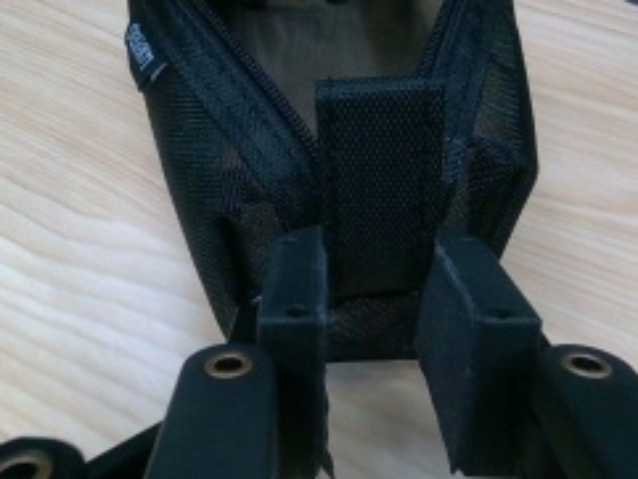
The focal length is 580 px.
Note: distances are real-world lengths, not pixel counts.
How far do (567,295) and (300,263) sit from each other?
11.3 cm

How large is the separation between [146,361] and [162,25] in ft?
0.28

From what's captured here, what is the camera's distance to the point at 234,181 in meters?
0.10

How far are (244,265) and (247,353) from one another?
33 millimetres

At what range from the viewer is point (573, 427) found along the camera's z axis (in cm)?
6.1

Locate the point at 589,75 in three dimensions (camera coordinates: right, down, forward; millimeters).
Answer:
(114, -69, 243)

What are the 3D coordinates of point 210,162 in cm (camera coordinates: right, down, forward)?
(-1.9, -1.3, 9.9)

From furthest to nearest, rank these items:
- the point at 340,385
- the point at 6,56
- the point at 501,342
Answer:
the point at 6,56, the point at 340,385, the point at 501,342

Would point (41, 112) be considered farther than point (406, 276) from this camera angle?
Yes

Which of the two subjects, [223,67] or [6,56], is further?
[6,56]

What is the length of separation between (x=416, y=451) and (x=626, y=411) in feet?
0.27

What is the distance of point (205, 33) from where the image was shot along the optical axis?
0.334 ft

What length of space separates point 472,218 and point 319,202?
34mm

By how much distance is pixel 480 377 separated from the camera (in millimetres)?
76

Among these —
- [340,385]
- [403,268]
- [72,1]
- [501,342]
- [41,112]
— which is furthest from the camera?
[72,1]

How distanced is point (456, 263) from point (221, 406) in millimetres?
43

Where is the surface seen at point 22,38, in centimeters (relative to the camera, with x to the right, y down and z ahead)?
(-12.8, -8.7, 24.9)

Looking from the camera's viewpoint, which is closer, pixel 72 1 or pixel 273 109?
pixel 273 109

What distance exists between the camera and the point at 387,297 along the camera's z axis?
0.10 metres

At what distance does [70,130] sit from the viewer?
0.21m

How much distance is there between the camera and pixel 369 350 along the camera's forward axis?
0.383 feet

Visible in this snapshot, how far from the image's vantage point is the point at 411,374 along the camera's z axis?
150 millimetres

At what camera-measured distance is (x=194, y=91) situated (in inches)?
3.91
